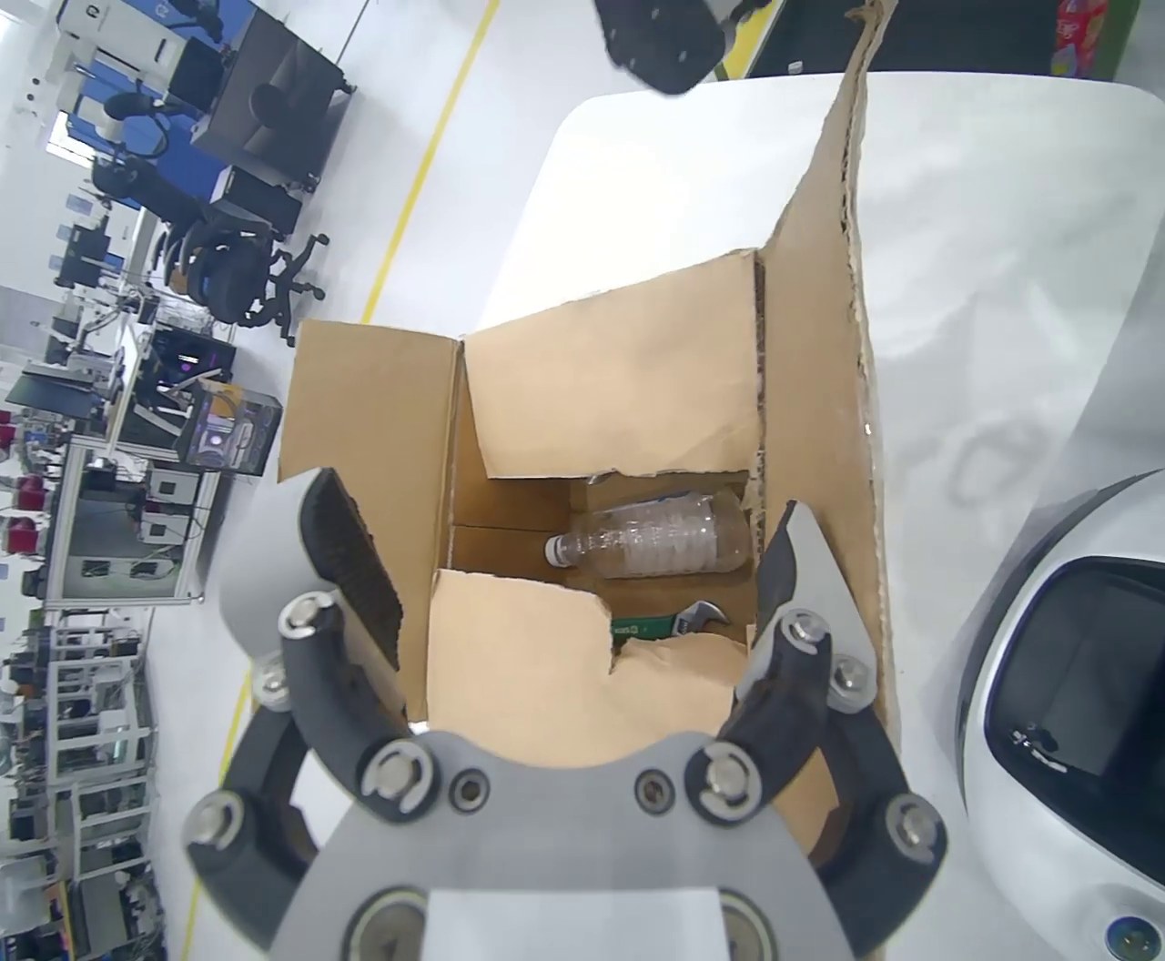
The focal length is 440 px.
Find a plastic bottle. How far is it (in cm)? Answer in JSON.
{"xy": [655, 547], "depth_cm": 35.9}
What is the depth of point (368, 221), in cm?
234.2
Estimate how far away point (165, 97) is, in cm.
229.9
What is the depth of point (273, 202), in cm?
292.3
